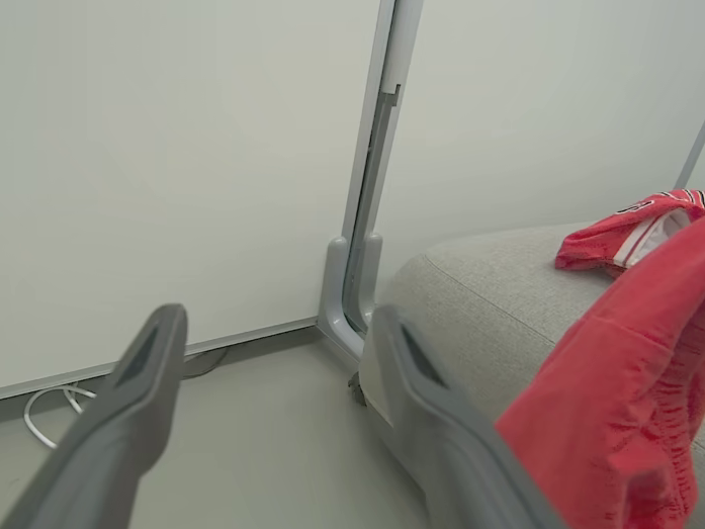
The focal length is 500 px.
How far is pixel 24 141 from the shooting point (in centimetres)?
52.8

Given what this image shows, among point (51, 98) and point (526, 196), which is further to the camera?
point (526, 196)

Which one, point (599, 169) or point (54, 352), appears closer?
point (54, 352)

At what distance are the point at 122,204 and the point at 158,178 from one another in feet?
0.19

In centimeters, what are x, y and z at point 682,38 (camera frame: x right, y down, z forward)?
(72.4, -49.6, 115.8)

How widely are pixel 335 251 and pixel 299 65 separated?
317 millimetres

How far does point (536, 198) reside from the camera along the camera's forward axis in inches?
44.98

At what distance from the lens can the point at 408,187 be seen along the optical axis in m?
0.91

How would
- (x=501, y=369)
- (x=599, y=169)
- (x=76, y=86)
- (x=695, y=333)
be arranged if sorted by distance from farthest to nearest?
(x=599, y=169)
(x=76, y=86)
(x=501, y=369)
(x=695, y=333)

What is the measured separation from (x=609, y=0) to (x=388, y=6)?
1.645 feet

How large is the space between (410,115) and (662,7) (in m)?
0.64

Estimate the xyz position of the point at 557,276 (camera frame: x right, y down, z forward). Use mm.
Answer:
(221, 14, 557)

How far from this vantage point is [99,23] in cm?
52.5

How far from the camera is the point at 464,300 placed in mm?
554

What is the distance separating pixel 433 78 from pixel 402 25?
0.348ft

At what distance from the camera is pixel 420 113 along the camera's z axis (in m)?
0.85

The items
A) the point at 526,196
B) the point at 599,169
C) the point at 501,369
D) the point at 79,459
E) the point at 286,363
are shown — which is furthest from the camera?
the point at 599,169

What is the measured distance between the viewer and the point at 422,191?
36.88 inches

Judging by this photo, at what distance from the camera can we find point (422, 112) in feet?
2.79

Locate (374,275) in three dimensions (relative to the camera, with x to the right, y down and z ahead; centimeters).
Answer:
(4.3, 2.2, 95.4)

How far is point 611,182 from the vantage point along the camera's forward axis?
1.28m

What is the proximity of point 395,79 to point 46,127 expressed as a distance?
50.9cm

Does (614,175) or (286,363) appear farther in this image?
(614,175)
